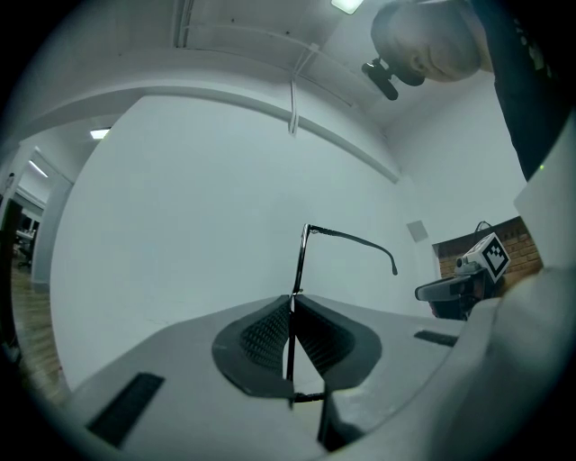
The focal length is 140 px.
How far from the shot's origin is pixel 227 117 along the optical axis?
57.0 centimetres

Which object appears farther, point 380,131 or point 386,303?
point 380,131

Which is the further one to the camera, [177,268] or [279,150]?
[279,150]

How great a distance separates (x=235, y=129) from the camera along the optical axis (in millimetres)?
568

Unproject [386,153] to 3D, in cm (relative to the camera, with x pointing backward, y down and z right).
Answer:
(-128.9, -90.6, 116.0)

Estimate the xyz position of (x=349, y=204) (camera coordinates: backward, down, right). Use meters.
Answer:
(-0.745, -0.144, 0.352)

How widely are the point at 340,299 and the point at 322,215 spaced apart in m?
0.389

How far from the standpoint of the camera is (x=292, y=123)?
717mm

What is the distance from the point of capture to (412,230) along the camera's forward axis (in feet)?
3.484

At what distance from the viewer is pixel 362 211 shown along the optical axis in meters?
0.782

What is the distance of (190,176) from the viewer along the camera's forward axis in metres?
0.425

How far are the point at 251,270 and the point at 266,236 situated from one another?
0.132 m

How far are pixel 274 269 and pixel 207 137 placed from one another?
645mm

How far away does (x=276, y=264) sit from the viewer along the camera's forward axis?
473mm

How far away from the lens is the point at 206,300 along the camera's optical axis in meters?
0.349

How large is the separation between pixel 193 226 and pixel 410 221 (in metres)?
1.657

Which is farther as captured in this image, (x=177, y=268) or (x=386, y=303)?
(x=386, y=303)

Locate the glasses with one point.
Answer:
[301,261]
